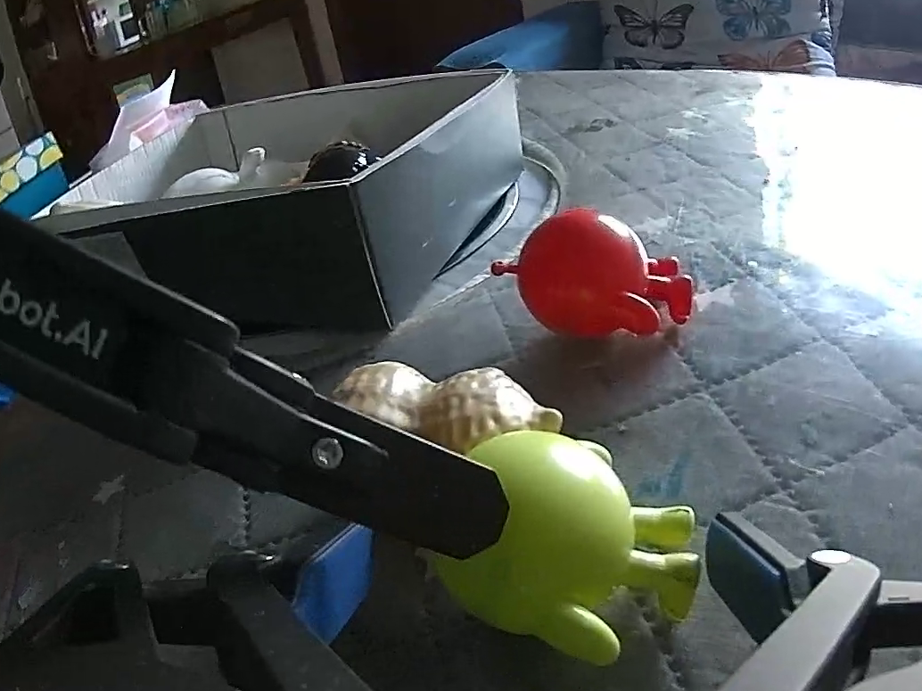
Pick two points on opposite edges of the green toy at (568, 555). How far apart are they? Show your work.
Physical size ≈ 4.4 cm
Endpoints: (535, 639), (609, 454)
Size in pixels = sqrt((609 - 535)^2 + (639 - 454)^2) = 199 px
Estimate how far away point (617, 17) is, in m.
1.530
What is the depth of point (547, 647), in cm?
15.8
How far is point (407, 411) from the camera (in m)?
0.184
